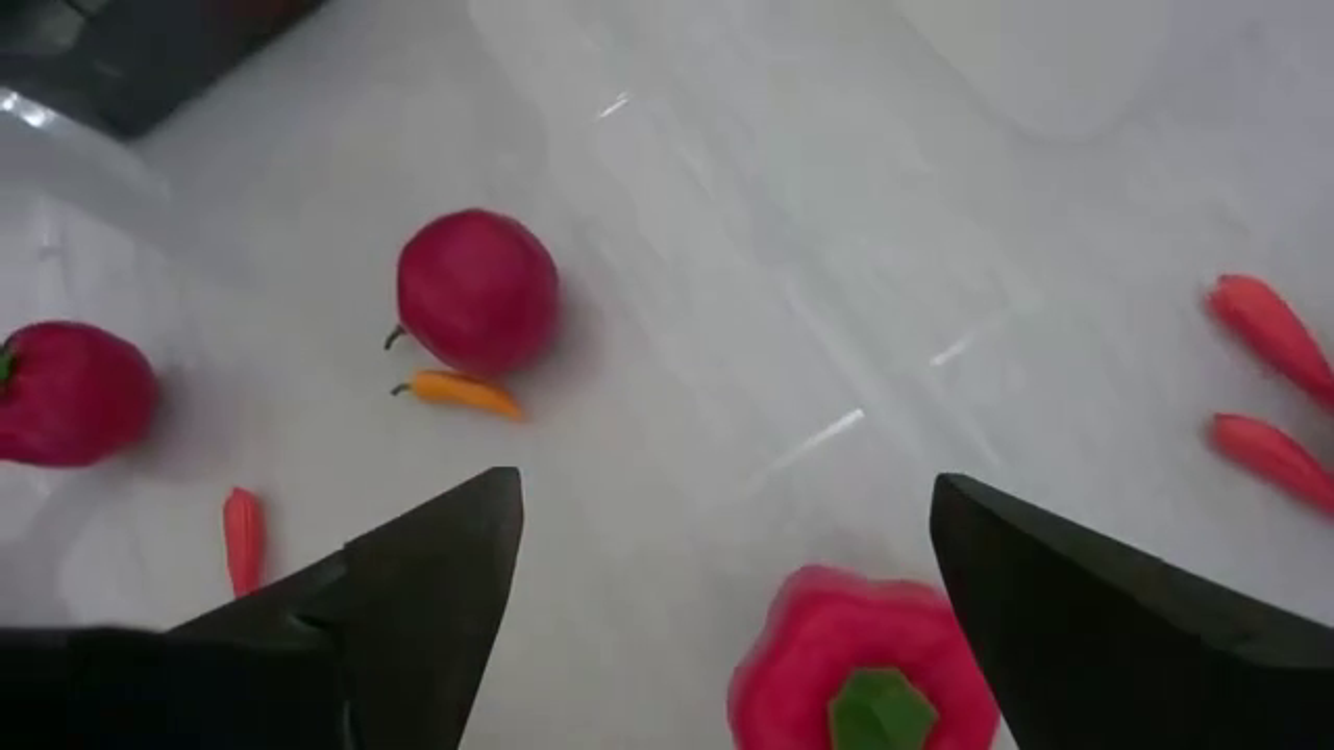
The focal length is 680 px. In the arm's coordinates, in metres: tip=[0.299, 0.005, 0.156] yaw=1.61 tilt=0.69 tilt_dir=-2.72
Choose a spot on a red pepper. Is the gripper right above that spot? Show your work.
Red pepper: pixel (849, 623)
Spot straight below the gripper: (825, 537)
Offset right in the image ≈ 0.011 m
Offset up in the image ≈ -0.025 m
Image right, in the arm's axes = (cos(yaw), sin(yaw)) = (cos(1.61), sin(1.61)) = (-0.039, 0.999)
Image up, in the arm's axes = (-sin(yaw), cos(yaw)) = (-0.999, -0.039)
Move = offset right × image right + offset up × image up = 0.011 × (-0.039, 0.999) + (-0.025) × (-0.999, -0.039) = (0.025, 0.012) m
Target = tip + move = (0.299, 0.005) + (0.025, 0.012) = (0.324, 0.017) m
Length of the move = √(0.025² + 0.012²) = 0.028 m
Lined up (within 0.02 m)? 0.028 ≥ 0.02, so no
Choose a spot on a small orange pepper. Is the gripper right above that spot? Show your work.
Small orange pepper: pixel (438, 386)
Spot straight below the gripper: (825, 537)
Offset right in the image ≈ -0.162 m
Offset up in the image ≈ 0.066 m
Image right, in the arm's axes = (cos(yaw), sin(yaw)) = (cos(1.61), sin(1.61)) = (-0.039, 0.999)
Image up, in the arm's axes = (-sin(yaw), cos(yaw)) = (-0.999, -0.039)
Move = offset right × image right + offset up × image up = -0.162 × (-0.039, 0.999) + 0.066 × (-0.999, -0.039) = (-0.060, -0.164) m
Target = tip + move = (0.299, 0.005) + (-0.060, -0.164) = (0.239, -0.159) m
Length of the move = √((-0.060)² + (-0.164)²) = 0.175 m
Lined up (within 0.02 m)? 0.175 ≥ 0.02, so no
